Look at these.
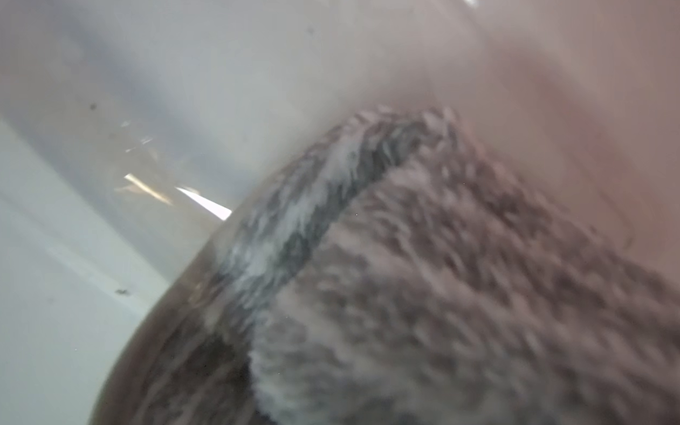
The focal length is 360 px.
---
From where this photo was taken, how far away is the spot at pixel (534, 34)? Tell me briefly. 2.9 inches from the camera.
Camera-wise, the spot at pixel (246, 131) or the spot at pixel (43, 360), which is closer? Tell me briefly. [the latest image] The spot at pixel (246, 131) sits closer.
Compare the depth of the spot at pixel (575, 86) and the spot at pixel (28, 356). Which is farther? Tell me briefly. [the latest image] The spot at pixel (28, 356) is farther.
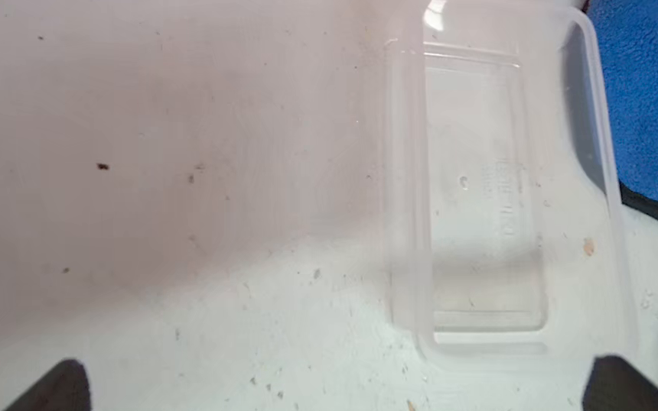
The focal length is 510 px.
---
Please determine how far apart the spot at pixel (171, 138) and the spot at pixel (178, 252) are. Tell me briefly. Roughly 1.7 inches in a straight line.
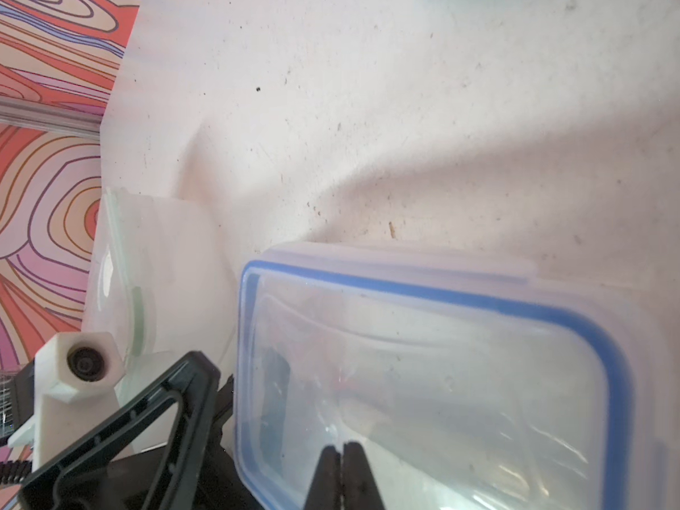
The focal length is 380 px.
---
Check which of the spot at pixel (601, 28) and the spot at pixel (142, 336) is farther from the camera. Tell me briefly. The spot at pixel (142, 336).
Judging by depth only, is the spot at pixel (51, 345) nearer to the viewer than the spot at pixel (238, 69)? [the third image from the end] No.
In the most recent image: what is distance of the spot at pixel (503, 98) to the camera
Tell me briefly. The camera is 5.0 inches from the spot at pixel (503, 98).
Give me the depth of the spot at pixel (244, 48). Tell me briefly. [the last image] Looks like 10.9 inches.
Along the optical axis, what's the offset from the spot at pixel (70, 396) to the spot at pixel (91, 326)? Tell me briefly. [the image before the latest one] The gap is 4.0 inches.
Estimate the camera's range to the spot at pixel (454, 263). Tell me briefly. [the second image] Maybe 9.1 inches.
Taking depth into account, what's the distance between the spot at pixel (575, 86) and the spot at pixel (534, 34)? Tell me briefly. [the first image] Straight line: 0.6 inches.
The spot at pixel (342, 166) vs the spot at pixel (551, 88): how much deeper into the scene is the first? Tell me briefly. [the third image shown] Roughly 2.9 inches farther from the camera.
